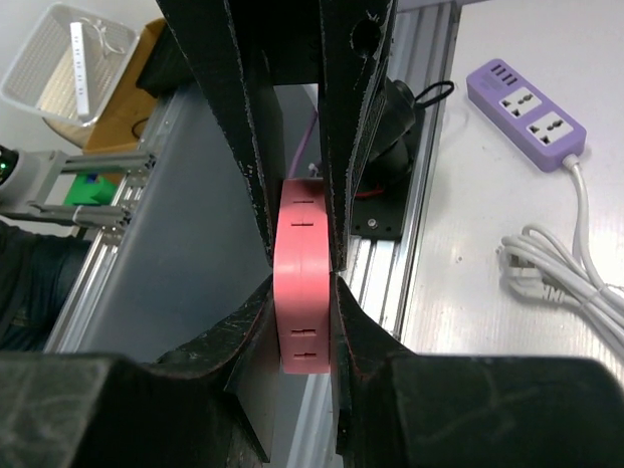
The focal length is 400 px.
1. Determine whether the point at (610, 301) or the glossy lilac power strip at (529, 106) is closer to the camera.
the point at (610, 301)
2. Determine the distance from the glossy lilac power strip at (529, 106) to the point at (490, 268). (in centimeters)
19.1 cm
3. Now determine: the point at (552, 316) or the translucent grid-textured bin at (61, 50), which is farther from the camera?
the translucent grid-textured bin at (61, 50)
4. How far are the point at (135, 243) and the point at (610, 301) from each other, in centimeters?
66.5 cm
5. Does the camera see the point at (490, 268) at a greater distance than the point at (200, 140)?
no
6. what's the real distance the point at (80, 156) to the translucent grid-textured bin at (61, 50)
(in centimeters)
56.6 cm
